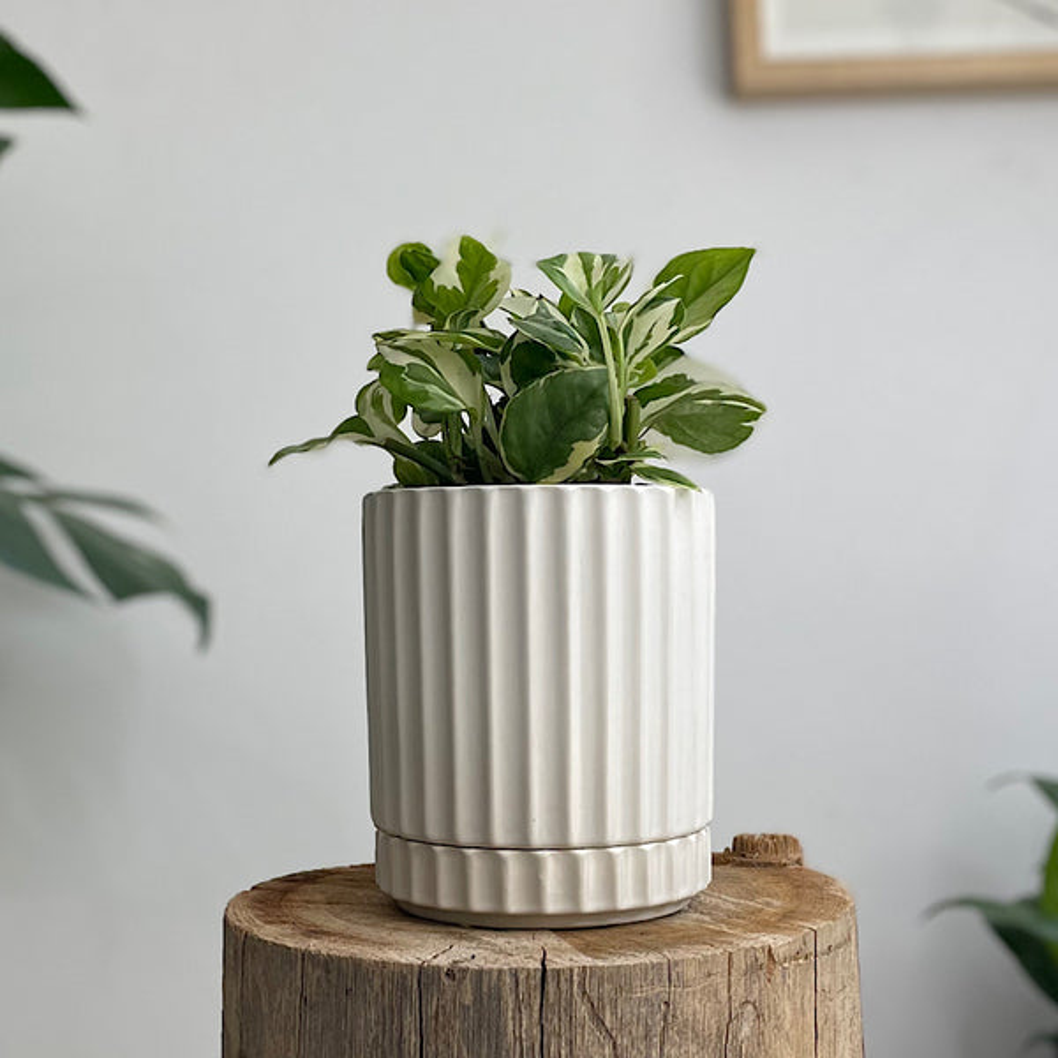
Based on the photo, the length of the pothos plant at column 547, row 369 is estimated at 20 cm.
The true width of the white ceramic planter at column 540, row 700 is 13 cm.
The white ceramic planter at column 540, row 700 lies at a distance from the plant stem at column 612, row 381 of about 13 cm.
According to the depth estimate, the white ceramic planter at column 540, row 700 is 75 cm from the camera.
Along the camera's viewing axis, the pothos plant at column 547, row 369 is 79 cm out.
